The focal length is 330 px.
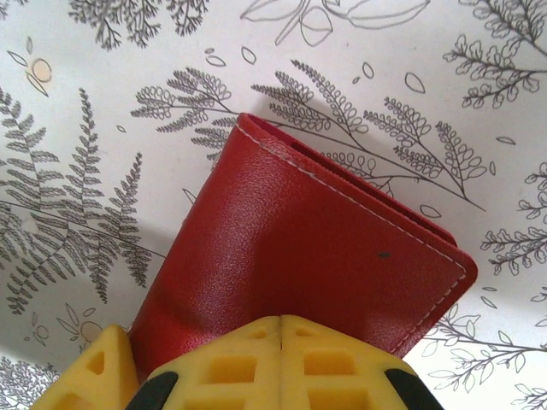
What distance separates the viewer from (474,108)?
0.295ft

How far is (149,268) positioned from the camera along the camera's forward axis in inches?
4.79

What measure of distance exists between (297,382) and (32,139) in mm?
122

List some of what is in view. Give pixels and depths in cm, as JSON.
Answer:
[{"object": "card holder", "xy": [298, 248], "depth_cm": 8.9}]

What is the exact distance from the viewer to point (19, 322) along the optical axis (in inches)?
5.54

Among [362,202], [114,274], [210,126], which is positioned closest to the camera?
[362,202]

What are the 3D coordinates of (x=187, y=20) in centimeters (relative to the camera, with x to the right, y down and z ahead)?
(-2.6, -5.5, 9.8)

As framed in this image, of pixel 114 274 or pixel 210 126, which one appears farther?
pixel 114 274

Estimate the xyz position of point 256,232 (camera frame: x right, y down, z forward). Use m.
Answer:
(-0.005, 0.008, 0.090)

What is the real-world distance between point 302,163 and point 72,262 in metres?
0.102

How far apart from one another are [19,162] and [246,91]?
9.0 centimetres

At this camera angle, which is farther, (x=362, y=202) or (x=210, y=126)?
(x=210, y=126)

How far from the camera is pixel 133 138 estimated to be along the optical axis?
111 mm

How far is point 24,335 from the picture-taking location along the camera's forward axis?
0.142 metres

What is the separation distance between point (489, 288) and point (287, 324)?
2.54 inches

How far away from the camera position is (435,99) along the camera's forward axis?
91 mm

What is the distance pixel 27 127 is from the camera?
0.117m

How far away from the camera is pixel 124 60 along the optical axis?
0.105m
